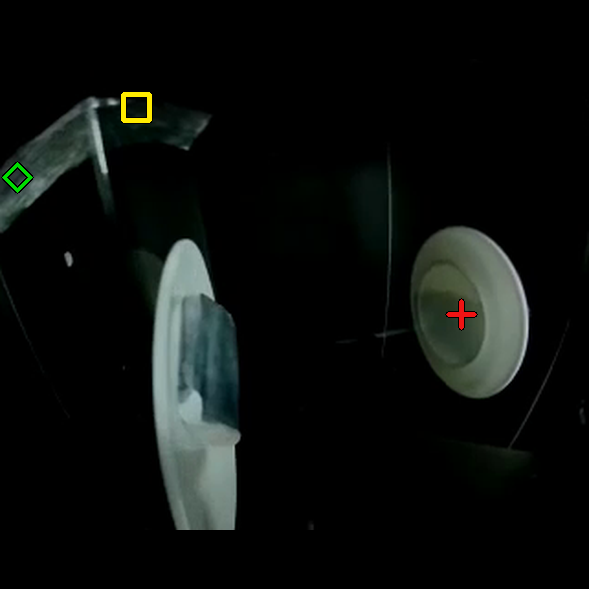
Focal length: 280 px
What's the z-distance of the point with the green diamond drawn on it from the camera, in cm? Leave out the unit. 5.9
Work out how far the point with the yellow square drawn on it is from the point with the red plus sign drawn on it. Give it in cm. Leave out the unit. 25.9
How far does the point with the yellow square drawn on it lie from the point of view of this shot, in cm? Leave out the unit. 6.9
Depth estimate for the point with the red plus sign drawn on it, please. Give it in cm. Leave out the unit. 22.9
